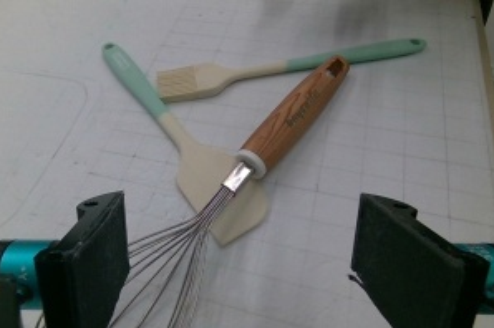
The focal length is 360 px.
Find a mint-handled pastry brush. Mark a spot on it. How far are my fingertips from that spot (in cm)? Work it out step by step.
Where the fingertips would meet: at (236, 221), depth: about 11.4 cm
Mint-handled pastry brush: at (194, 82), depth: about 26.2 cm
Ahead = object depth - fingertip depth = 26.2 - 11.4 = 14.8 cm
Right of the fingertips: about -1.8 cm
Down from the fingertips: about -9.2 cm
Distance = sqrt(ahead^2 + right^2 + down^2) = sqrt(14.8^2 + (-1.8)^2 + (-9.2)^2) = 17.5 cm
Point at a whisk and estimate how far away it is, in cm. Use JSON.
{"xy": [168, 252], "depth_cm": 20.0}
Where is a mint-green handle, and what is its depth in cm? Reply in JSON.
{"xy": [392, 48], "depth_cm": 26.6}
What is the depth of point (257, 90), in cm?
26.2
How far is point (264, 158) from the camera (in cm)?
20.2
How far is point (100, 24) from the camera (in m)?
0.329
